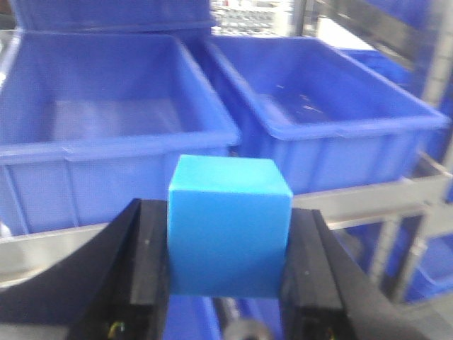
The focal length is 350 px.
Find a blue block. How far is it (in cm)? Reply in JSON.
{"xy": [230, 203], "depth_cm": 9.6}
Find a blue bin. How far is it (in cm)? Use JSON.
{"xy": [337, 127], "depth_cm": 59.6}
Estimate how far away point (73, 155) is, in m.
0.461
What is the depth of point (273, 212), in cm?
9.7
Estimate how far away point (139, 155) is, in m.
0.485
